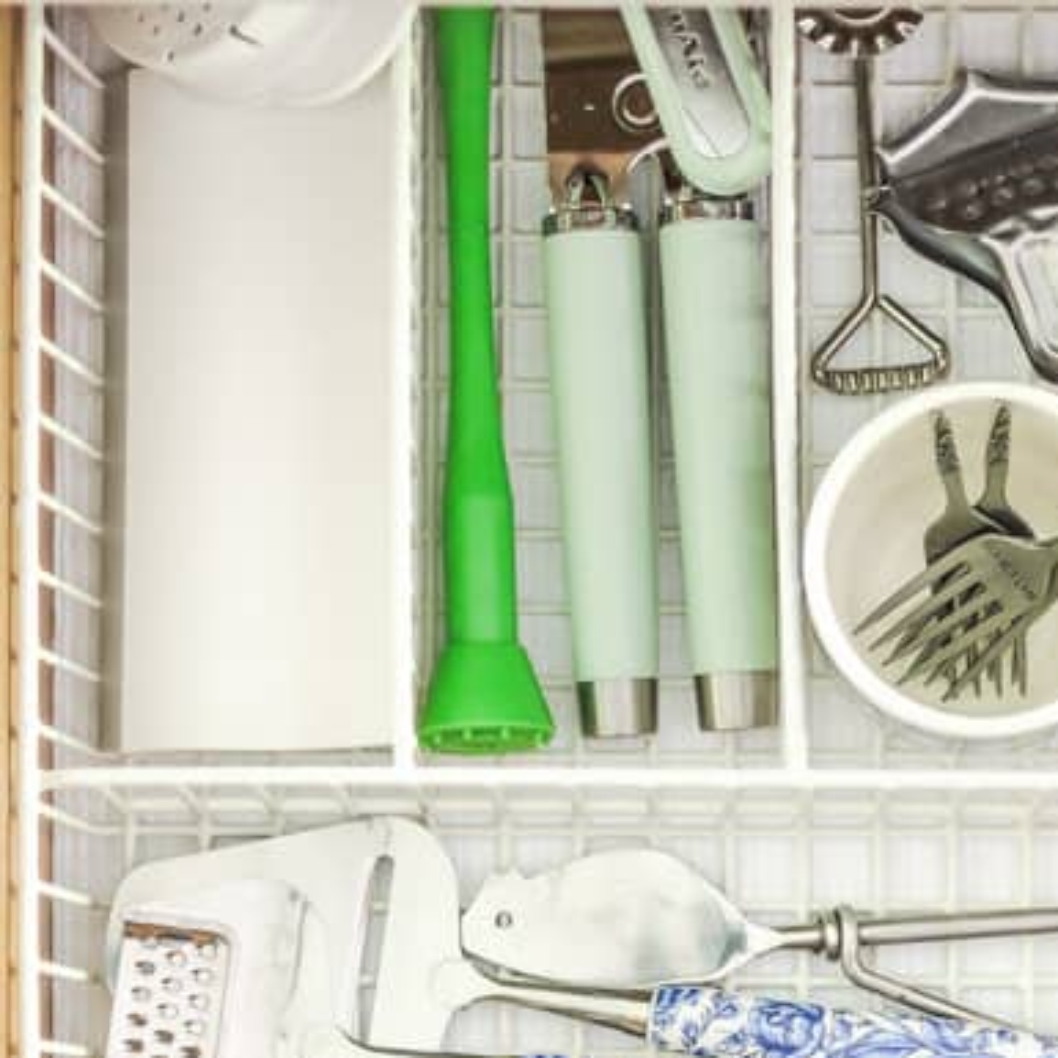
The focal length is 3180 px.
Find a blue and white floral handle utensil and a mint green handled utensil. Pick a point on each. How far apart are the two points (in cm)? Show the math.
Blue and white floral handle utensil: pixel (284, 1037), depth ≈ 84.4 cm
Mint green handled utensil: pixel (605, 454), depth ≈ 83.1 cm
Gap across the image ≈ 17.6 cm
Depth gap = 84.4 - 83.1 = 1.3 cm
Straight-line distance = sqrt(gap across the image^2 + depth gap^2) = sqrt(17.6^2 + 1.3^2) = 17.6 cm
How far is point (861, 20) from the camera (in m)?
0.85
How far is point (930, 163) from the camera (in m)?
0.86
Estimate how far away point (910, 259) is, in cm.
87.3
